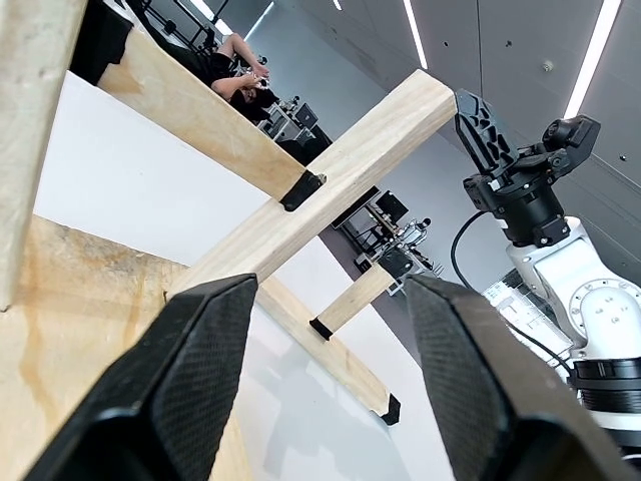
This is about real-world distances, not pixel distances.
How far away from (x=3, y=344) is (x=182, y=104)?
116 millimetres

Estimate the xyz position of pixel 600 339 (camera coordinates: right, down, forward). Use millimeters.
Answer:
(232, 65, 257)

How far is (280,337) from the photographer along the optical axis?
29.9cm

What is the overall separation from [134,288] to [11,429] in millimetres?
94

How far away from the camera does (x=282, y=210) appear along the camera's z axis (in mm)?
184

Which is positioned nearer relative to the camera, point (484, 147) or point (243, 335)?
point (243, 335)

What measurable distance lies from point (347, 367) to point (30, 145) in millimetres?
289

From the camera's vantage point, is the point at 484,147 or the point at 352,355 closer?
the point at 484,147

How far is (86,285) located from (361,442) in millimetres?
243

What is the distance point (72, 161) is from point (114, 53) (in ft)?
0.69

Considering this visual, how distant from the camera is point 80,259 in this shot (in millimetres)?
169

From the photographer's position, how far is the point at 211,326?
69 millimetres

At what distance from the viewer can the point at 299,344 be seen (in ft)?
1.03

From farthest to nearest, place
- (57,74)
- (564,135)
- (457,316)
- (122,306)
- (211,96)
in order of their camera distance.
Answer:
(564,135) → (122,306) → (211,96) → (57,74) → (457,316)

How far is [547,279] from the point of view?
27.4 centimetres

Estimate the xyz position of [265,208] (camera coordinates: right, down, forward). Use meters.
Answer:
(-0.038, -0.033, 0.188)

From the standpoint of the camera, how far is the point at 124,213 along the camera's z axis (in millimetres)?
258

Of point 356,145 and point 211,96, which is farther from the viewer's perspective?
point 356,145

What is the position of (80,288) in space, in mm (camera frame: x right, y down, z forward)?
(-127, 13, 157)

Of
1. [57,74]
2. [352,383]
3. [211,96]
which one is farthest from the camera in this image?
[352,383]

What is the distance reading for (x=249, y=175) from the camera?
155 mm

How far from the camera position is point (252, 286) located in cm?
9.7

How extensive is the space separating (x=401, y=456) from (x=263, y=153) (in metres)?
0.31
